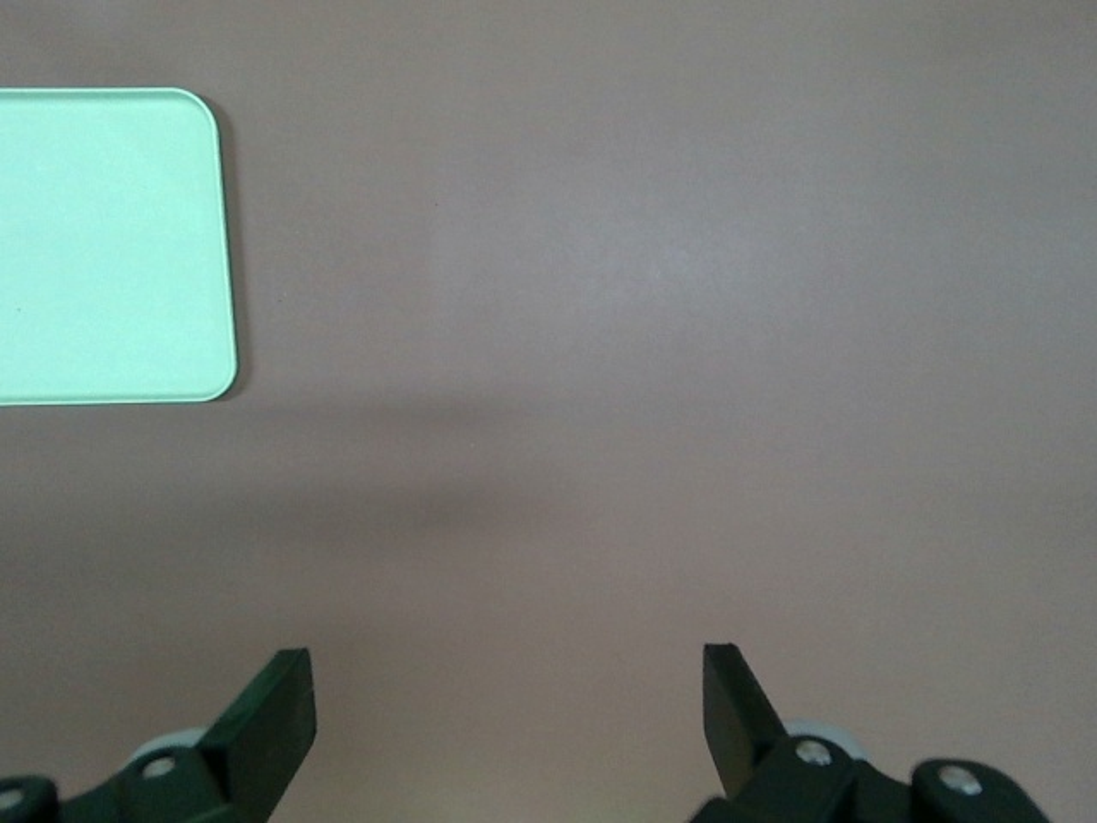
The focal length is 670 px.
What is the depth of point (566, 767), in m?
0.66
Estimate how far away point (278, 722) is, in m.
0.13
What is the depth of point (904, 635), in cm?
64.3
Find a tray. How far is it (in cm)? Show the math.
Location: (115, 290)
Edge pixels: (118, 90), (118, 402)
Apparent size = 402 - 90 = 312 px
Physical size ≈ 26.9 cm
Depth = focal length × physical size / apparent size = 670 × 26.9 / 312 = 57.8 cm
